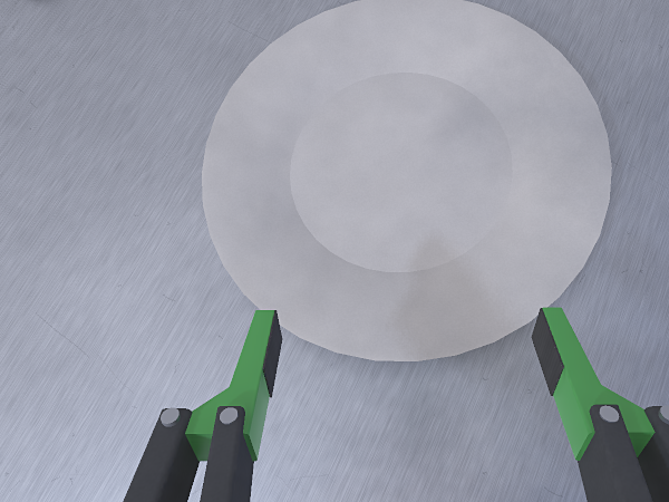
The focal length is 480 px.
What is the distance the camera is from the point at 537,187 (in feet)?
0.760

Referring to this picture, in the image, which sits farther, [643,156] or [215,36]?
[215,36]

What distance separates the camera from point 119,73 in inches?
12.10

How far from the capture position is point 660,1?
263 millimetres

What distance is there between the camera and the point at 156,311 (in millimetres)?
253

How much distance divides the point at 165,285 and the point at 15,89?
0.569 ft

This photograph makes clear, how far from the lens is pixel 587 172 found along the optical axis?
0.225m

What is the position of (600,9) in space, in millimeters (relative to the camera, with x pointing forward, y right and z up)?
(268, 154, 140)

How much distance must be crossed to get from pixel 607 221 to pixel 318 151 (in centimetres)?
15.4

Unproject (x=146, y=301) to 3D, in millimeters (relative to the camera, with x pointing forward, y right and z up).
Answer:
(256, -97, -27)

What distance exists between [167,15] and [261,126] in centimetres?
11.8

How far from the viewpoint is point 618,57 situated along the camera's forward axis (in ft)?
0.842

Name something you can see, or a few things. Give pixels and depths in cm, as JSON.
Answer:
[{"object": "plate", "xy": [406, 177], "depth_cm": 25.0}]

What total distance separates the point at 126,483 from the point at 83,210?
148 millimetres

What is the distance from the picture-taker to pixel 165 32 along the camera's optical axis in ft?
1.023

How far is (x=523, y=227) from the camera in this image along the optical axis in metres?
0.227
